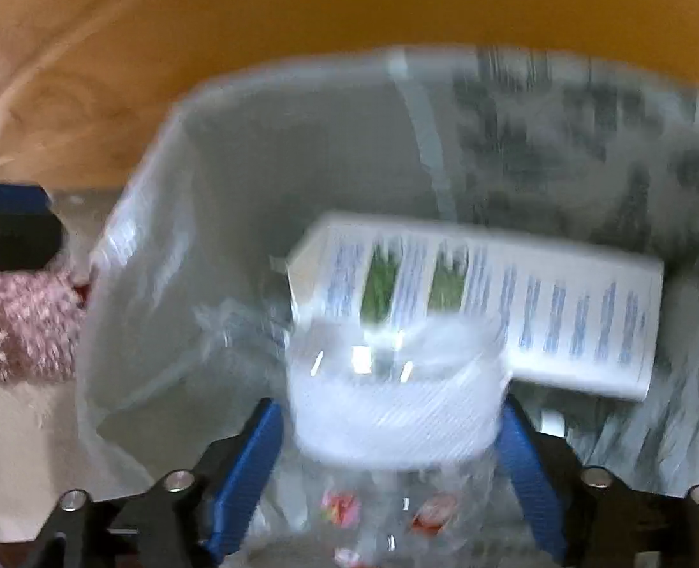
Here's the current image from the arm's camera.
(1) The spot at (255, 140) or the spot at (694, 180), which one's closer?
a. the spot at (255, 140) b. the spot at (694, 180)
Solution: b.
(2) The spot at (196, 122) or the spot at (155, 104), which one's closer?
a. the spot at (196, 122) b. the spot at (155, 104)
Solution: a.
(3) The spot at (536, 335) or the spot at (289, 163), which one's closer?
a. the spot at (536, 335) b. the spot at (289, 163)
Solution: a.
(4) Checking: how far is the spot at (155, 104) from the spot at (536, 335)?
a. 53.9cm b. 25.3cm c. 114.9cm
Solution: b.
